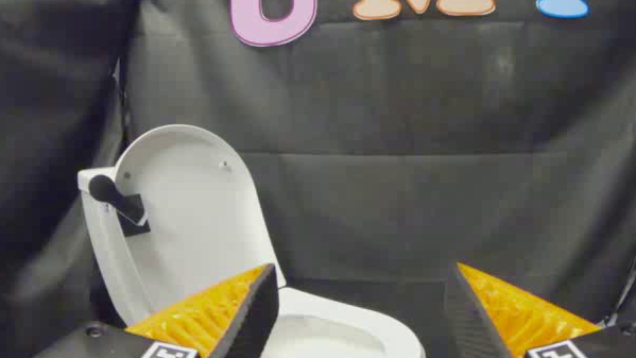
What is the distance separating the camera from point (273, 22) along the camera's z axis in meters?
0.807

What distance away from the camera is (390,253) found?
2.867ft

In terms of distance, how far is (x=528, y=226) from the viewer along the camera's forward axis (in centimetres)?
77.5

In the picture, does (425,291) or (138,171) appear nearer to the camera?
(138,171)

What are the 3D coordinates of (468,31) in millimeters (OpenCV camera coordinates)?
(349, -396, 693)

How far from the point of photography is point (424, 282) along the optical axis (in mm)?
869

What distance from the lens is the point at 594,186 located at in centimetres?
70.5

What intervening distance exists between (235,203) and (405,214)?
41.0 centimetres

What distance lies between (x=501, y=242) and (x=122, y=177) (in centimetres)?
85.9

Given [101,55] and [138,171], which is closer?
[138,171]

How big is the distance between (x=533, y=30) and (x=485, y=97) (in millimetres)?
242

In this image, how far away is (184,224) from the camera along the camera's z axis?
61.8cm

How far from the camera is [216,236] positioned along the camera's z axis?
0.683m

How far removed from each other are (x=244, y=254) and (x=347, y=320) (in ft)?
0.905

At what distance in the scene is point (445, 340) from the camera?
0.891 m

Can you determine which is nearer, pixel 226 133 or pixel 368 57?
pixel 368 57

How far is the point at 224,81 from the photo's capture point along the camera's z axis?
2.912ft

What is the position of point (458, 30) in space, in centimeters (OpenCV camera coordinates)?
(32.3, -39.8, 69.8)

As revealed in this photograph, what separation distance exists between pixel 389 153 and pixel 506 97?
33.2 cm

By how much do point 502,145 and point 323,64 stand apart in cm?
50.0

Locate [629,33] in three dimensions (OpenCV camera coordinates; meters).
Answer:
(0.842, -0.433, 0.580)
